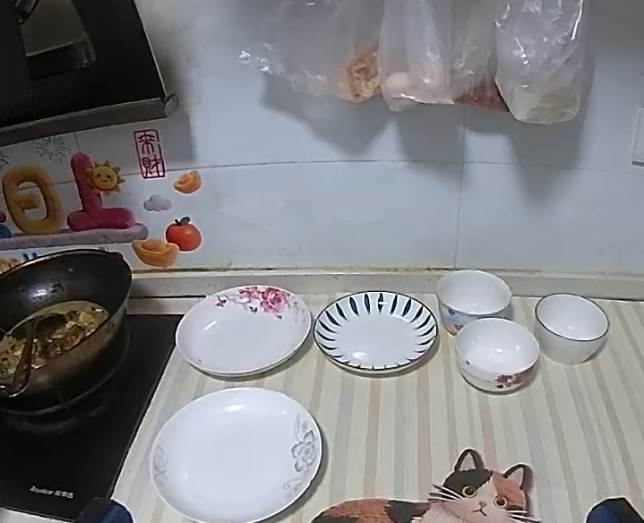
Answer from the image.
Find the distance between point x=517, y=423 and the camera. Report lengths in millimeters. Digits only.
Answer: 660
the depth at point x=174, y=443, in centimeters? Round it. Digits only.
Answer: 66
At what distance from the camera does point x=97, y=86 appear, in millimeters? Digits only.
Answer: 682
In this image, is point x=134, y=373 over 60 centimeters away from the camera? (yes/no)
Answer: Yes.
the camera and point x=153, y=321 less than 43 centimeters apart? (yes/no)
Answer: No.
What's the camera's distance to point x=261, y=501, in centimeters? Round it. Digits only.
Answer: 59
